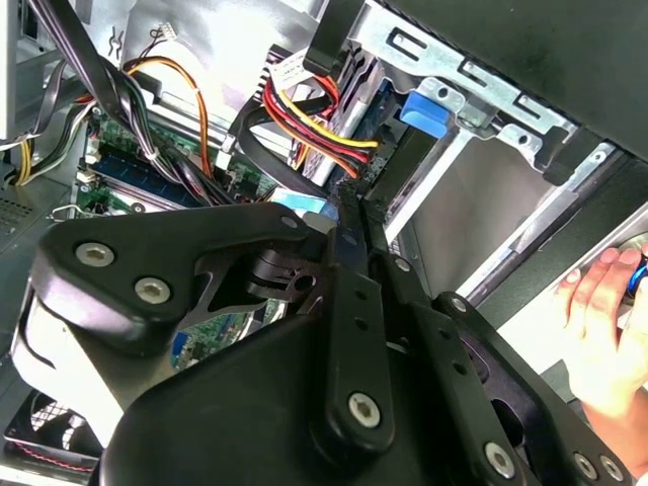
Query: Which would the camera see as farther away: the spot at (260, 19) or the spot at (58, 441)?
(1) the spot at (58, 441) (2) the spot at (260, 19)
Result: 1
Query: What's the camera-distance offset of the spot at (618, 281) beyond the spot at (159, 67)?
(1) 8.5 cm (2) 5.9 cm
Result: 2
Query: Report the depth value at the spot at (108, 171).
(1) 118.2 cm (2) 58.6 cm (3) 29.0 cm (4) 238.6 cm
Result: 3
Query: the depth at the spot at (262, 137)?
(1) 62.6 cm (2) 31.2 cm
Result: 2
